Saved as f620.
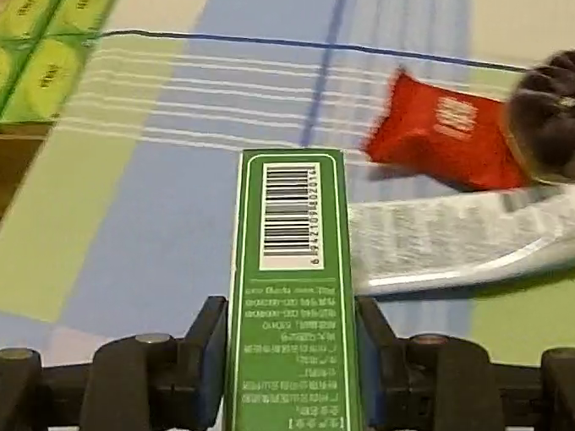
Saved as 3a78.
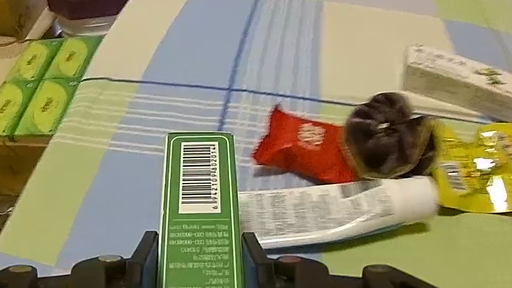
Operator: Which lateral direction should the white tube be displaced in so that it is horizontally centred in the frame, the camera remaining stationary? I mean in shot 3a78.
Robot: left
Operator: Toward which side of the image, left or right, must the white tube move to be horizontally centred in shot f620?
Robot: left
